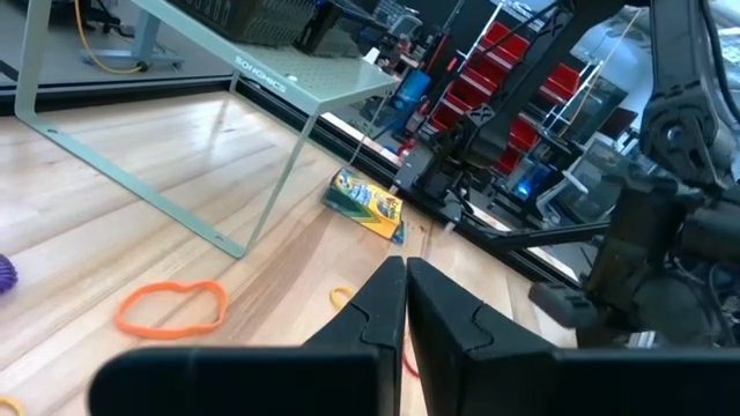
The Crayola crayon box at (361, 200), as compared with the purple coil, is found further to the right in the image.
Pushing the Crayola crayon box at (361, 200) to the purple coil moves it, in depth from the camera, closer
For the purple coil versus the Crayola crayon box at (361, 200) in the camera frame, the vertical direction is down.
